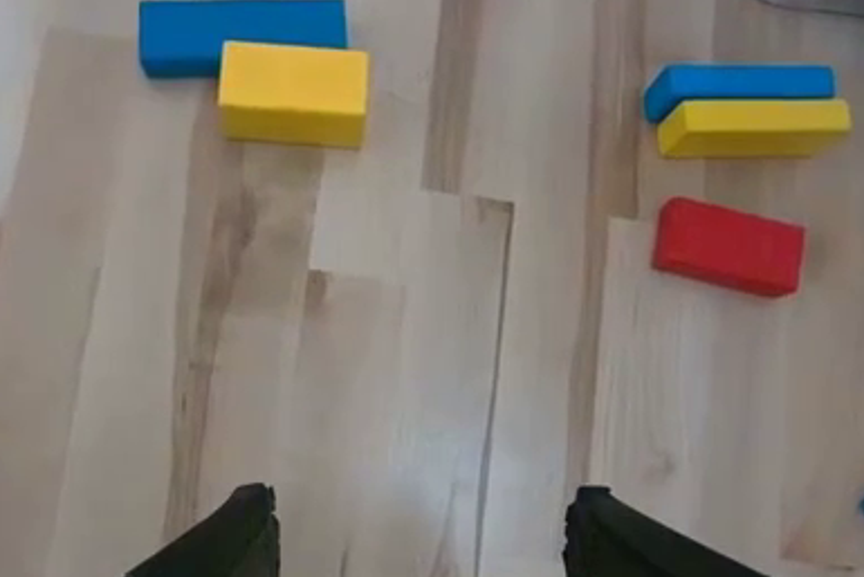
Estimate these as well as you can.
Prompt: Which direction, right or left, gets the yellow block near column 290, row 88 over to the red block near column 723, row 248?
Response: right

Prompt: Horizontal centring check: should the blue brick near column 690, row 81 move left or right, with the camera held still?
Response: left

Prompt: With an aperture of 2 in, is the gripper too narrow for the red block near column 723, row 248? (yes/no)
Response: no

